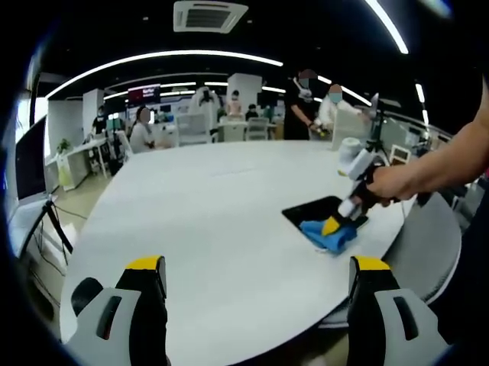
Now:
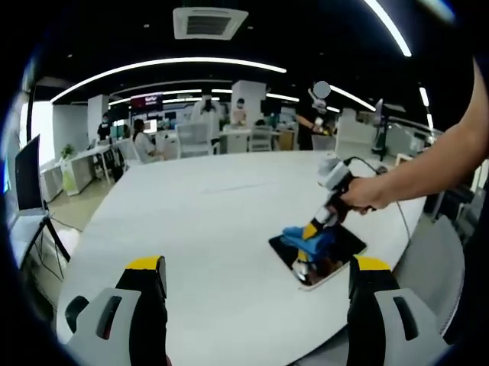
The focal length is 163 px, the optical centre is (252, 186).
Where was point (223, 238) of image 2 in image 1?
[236, 212]
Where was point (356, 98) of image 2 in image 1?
[352, 93]
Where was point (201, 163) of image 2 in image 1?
[201, 150]
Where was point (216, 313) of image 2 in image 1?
[239, 280]
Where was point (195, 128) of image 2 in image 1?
[193, 119]
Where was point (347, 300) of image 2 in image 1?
hidden
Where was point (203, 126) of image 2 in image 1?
[202, 116]
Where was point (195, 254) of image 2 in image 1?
[211, 227]
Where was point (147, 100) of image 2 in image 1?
[144, 92]
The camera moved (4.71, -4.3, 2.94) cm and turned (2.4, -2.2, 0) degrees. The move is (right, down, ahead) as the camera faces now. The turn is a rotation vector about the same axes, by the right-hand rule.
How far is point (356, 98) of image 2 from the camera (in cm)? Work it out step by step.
Same point in image 1: (352, 93)
Lens distortion: too large to triangulate
Estimated depth ~ 403.7 cm
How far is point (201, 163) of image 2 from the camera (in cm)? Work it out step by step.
Same point in image 1: (201, 150)
Lens distortion: small
Corrected for the turn = (201, 150) rotated by (-2.4, 2.2, 0) degrees = (208, 157)
Parallax in x = 208 - 201 = 7 px, too small to triangulate
Estimated depth ~ 98.0 cm
